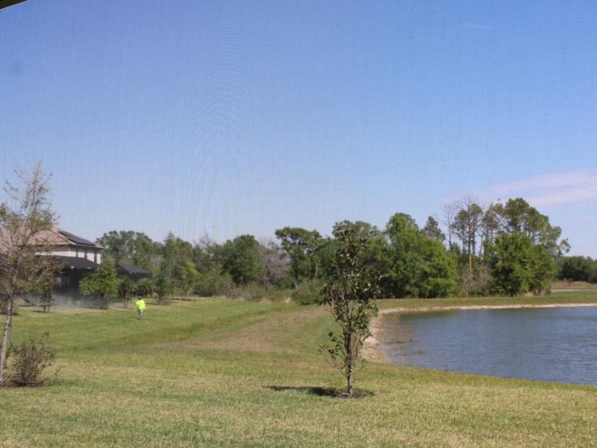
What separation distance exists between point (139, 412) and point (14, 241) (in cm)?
557

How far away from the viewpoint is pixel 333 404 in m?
10.7

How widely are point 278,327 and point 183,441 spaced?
26638mm

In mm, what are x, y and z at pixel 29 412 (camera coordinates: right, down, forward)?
(-4206, 2943, 9920)

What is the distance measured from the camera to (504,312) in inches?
2148

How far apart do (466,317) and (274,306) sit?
18.0m

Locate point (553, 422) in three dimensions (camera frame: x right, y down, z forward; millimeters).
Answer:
(3770, 2933, 9111)

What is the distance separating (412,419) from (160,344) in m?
17.8

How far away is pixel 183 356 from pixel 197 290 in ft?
143

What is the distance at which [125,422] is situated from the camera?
8959mm

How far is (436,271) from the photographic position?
78547 mm

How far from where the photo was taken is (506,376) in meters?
18.2

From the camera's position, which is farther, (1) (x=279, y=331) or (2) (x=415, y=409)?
(1) (x=279, y=331)

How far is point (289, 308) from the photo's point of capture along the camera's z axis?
5531 cm

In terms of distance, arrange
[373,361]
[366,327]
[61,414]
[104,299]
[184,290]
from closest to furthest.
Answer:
[61,414] < [366,327] < [373,361] < [104,299] < [184,290]

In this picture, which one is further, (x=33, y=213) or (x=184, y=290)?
(x=184, y=290)

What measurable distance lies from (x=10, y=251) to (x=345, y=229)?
7.02m

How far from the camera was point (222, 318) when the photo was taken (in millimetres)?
40918

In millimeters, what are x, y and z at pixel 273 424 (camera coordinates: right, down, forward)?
(-346, 2807, 8743)

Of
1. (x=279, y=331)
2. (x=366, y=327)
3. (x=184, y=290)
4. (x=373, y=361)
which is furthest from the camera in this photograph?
(x=184, y=290)

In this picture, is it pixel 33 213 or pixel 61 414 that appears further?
pixel 33 213

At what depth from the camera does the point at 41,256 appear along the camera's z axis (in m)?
13.7

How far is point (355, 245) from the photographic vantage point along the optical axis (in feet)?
40.5
